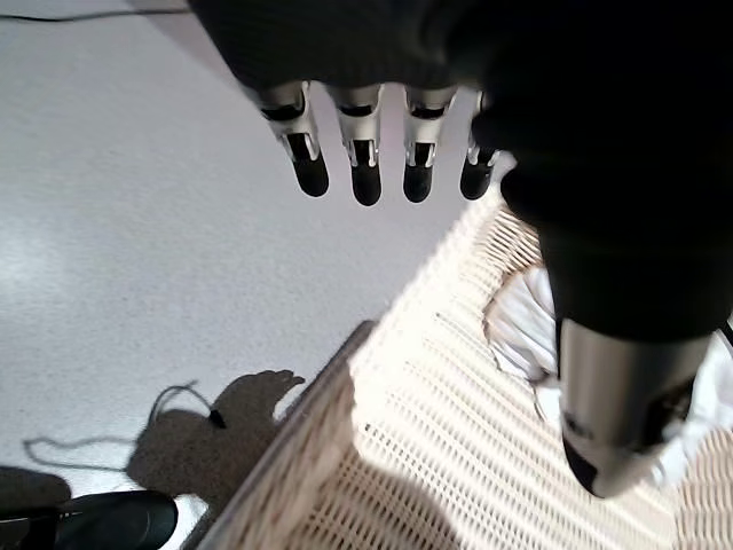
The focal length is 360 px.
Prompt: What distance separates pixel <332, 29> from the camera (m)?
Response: 0.066 meters

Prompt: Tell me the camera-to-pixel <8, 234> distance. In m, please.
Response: 0.469 meters

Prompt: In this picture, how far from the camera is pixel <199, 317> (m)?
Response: 0.519 meters

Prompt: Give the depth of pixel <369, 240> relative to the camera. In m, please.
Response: 0.688 meters

